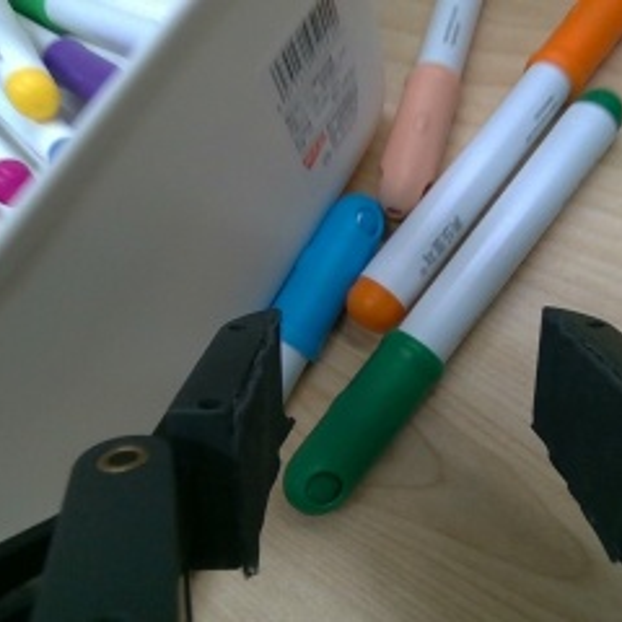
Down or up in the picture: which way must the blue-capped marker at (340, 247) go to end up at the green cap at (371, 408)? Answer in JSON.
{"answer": "down"}
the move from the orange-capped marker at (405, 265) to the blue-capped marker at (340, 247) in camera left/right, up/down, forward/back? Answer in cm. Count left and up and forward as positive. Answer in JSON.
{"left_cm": 1.7, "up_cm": 0.5, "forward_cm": 0.4}
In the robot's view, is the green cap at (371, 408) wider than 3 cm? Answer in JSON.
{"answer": false}
